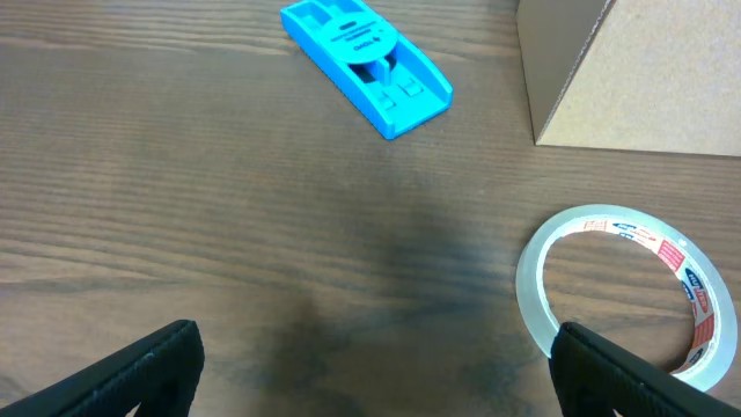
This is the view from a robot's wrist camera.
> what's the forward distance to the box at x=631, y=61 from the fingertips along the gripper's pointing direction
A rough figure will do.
It's 11 centimeters.
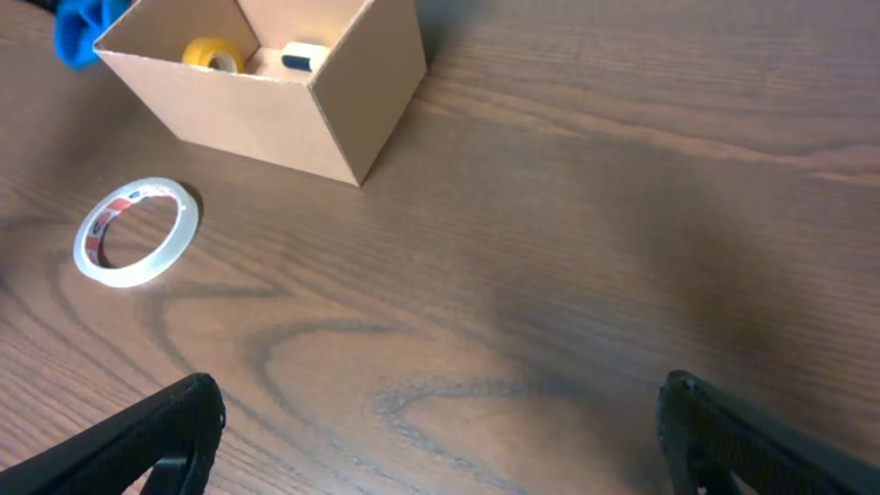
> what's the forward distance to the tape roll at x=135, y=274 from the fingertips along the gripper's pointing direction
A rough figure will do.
It's 21 centimeters.
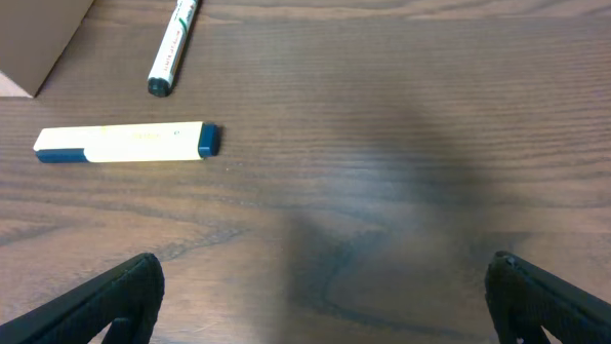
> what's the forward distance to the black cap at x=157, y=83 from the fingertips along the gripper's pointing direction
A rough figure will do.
It's 17 centimeters.
